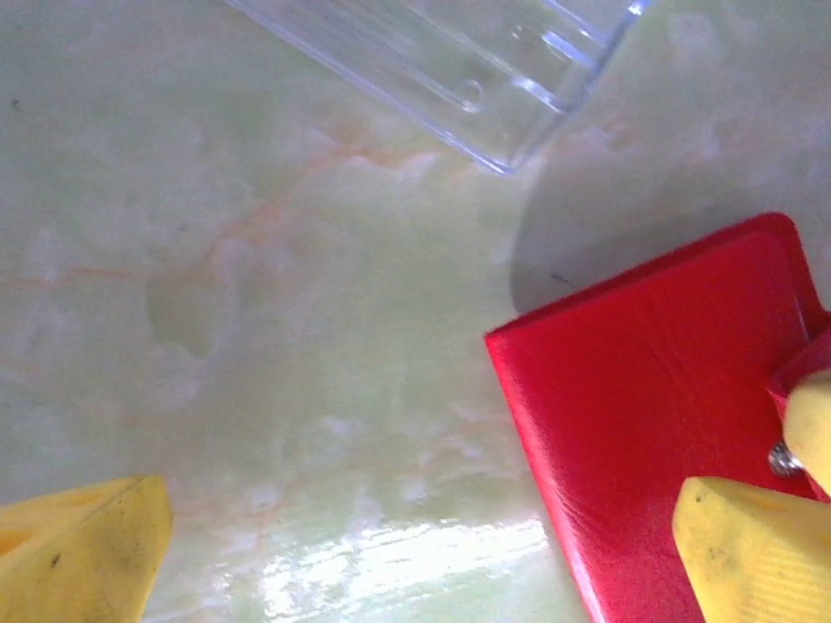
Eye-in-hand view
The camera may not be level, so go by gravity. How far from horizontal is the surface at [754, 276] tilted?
7 degrees
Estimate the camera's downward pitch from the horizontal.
84 degrees
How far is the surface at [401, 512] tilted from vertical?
90 degrees
